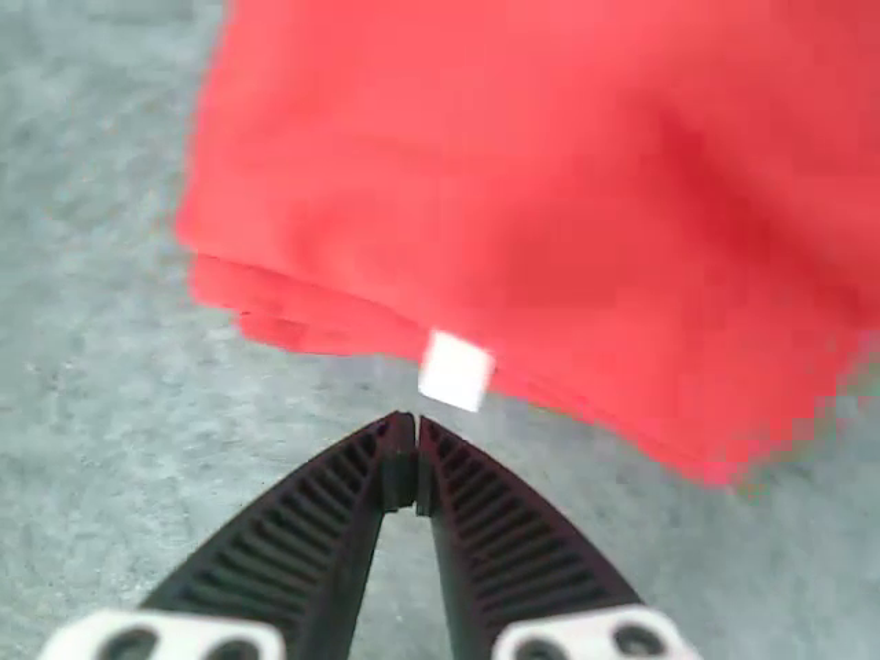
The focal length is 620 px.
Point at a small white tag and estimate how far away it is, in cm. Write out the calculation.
Pixel: (454, 367)
Edge pixels: (444, 401), (465, 342)
Span in the image = sqrt((465 - 444)^2 + (401 - 342)^2) = 63 px
Actual span ≈ 1.8 cm
Distance from the camera = focal length * actual span / span in the image = 620 * 1.8 / 63 = 17.7 cm
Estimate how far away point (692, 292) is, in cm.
17.2
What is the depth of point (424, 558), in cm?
20.8
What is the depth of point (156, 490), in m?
0.200
